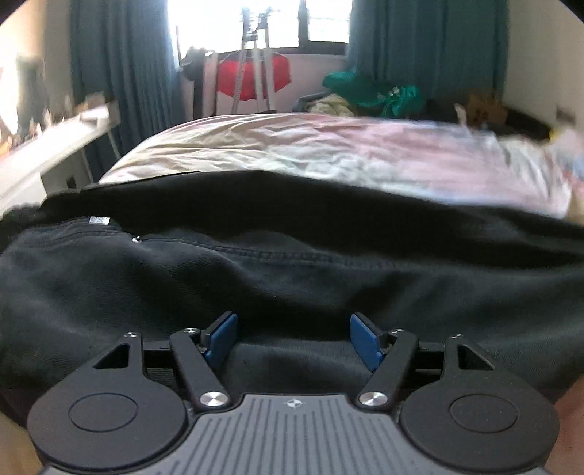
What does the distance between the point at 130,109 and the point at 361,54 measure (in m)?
1.560

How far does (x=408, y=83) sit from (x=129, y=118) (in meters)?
1.885

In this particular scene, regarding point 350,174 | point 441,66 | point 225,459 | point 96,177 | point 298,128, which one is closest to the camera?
point 225,459

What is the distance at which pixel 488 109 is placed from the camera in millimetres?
1224

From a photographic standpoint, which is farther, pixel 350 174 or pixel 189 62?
pixel 189 62

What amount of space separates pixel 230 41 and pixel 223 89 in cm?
65.4

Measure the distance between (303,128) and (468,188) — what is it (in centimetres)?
36.3

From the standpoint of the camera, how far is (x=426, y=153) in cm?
47.5

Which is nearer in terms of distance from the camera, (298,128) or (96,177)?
(298,128)

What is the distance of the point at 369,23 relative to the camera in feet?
3.815

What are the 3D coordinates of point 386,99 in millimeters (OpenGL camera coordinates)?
(457, 797, -1203)

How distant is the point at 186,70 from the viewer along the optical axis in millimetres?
1402

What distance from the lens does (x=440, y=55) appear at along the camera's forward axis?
4.082 ft

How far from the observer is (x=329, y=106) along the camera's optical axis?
1.325 m

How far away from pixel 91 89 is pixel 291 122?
1.874 metres

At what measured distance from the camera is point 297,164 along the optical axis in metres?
0.433

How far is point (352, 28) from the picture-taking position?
1204 mm

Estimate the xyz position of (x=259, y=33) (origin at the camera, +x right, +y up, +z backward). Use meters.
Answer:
(-0.171, 0.975, -0.911)

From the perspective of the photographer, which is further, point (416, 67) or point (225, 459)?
point (416, 67)

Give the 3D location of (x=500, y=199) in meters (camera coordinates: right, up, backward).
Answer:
(0.322, 0.087, -0.341)

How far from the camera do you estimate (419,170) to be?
1.352 ft

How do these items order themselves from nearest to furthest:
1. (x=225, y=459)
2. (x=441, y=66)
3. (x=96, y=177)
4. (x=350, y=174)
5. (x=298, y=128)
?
1. (x=225, y=459)
2. (x=350, y=174)
3. (x=298, y=128)
4. (x=441, y=66)
5. (x=96, y=177)

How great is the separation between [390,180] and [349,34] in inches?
58.96
